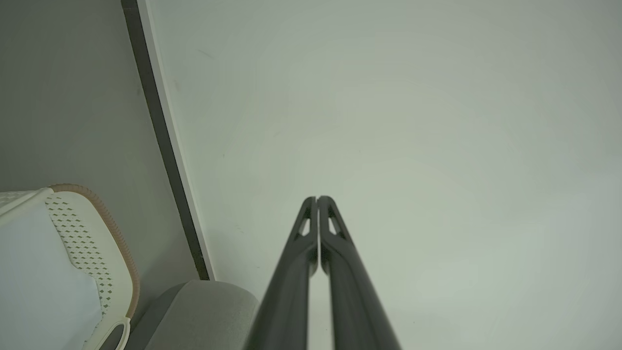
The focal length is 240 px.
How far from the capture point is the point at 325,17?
22.71 inches

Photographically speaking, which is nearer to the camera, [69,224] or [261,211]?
[69,224]

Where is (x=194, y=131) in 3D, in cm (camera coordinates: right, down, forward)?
(-34.4, -12.7, 71.2)

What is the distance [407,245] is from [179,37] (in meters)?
0.941

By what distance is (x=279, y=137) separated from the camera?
708mm

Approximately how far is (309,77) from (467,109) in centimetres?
43.5

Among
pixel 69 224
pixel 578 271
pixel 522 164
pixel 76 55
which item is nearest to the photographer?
pixel 69 224

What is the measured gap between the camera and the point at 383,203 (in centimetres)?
78.6

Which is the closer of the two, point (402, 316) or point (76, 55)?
point (76, 55)

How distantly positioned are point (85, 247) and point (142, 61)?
1.574 ft

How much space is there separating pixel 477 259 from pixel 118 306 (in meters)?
1.083

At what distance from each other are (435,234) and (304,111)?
24.29 inches

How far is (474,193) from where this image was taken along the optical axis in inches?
29.42

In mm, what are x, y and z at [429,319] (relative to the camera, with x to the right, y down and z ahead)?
(533, 652, 1029)

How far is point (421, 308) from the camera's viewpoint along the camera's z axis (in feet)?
3.282

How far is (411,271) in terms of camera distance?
90.8 cm

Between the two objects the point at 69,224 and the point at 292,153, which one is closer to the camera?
the point at 69,224

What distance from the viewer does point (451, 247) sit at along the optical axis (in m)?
0.848

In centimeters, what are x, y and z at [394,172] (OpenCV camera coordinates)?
(25.7, -0.6, 73.8)

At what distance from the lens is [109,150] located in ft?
1.824

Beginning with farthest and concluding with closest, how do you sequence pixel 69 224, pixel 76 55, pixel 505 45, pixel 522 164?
pixel 522 164
pixel 505 45
pixel 76 55
pixel 69 224

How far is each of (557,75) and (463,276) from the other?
0.731 meters

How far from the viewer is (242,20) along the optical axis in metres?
0.585
